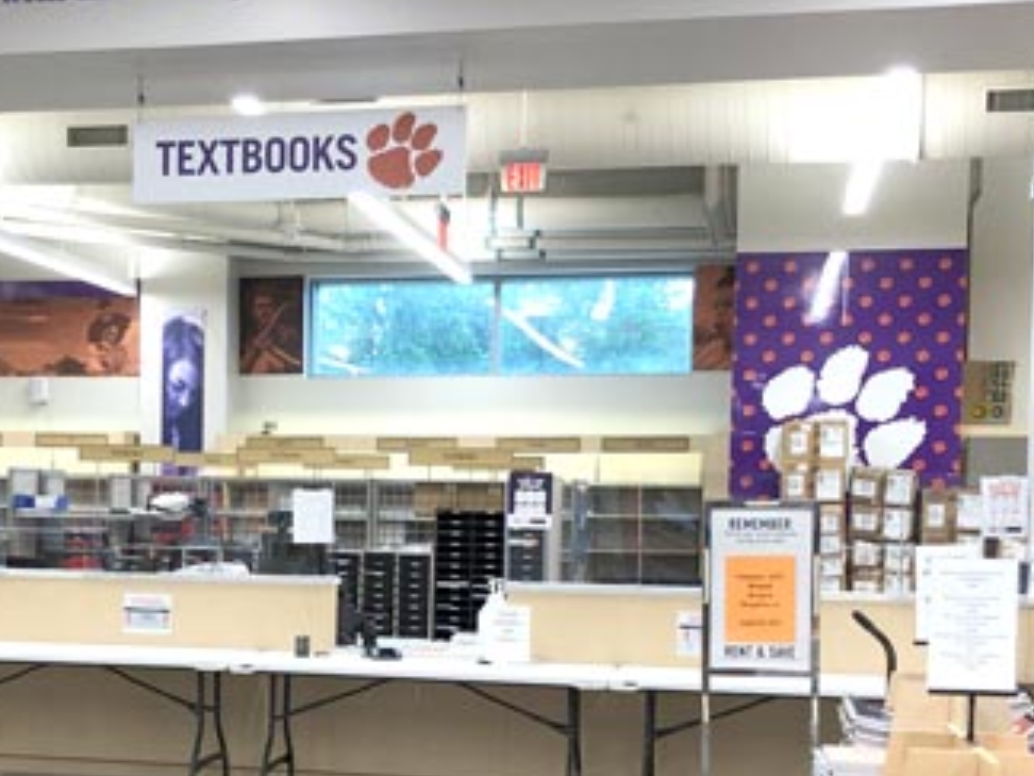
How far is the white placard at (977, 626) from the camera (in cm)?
299.8
